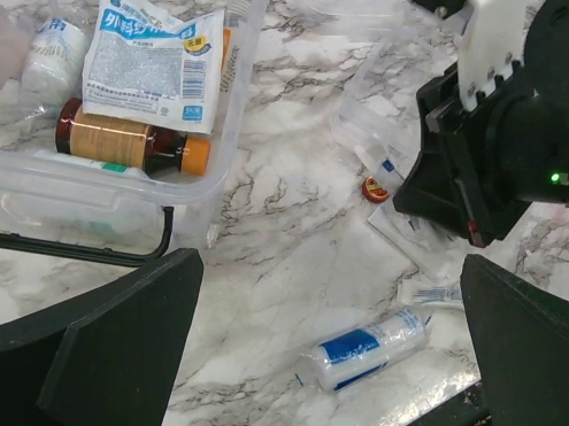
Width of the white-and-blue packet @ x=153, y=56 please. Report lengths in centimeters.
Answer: Approximately 8.9 centimeters.
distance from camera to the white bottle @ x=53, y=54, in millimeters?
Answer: Approximately 301 millimeters.
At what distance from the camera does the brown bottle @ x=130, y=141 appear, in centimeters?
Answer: Approximately 31.1 centimeters.
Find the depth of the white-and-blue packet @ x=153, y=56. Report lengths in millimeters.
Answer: Approximately 322 millimeters.
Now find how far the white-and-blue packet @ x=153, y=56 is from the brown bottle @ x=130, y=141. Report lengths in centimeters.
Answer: Approximately 6.5 centimeters.
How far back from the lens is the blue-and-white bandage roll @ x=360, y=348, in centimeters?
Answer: Approximately 31.4 centimeters.
